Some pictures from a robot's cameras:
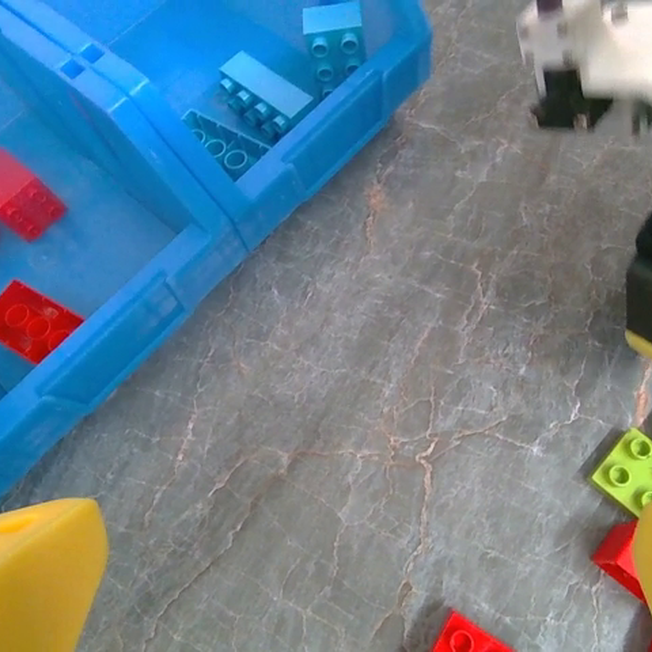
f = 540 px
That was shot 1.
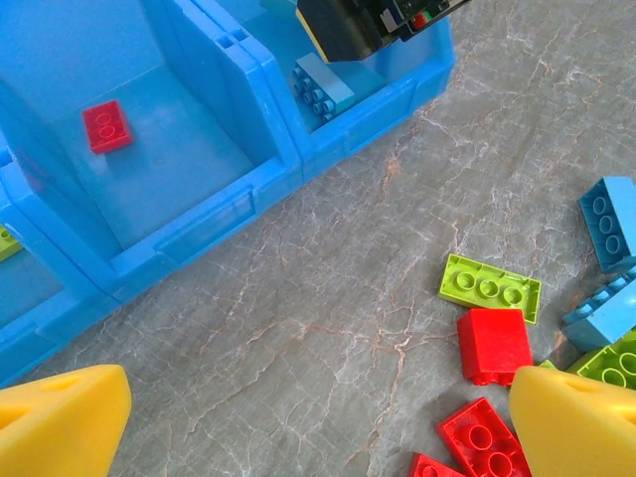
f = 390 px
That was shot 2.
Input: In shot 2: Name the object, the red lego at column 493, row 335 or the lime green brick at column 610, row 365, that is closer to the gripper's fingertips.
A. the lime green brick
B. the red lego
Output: B
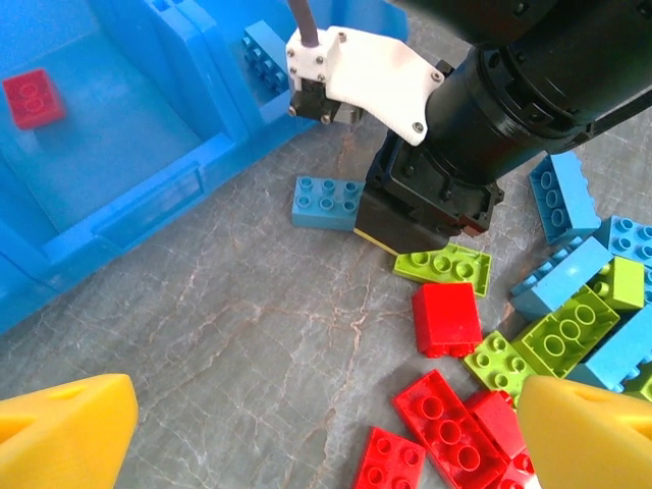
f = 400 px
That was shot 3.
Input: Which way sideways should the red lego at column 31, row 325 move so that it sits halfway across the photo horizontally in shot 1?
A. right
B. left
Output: A
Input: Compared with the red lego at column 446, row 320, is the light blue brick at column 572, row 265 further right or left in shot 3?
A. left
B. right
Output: B
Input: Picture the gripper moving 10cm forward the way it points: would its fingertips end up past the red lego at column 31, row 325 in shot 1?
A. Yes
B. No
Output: B
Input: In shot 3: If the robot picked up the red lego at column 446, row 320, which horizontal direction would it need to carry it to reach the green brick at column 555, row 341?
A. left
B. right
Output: B
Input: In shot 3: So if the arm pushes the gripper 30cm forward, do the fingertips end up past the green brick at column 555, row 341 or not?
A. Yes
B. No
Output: A
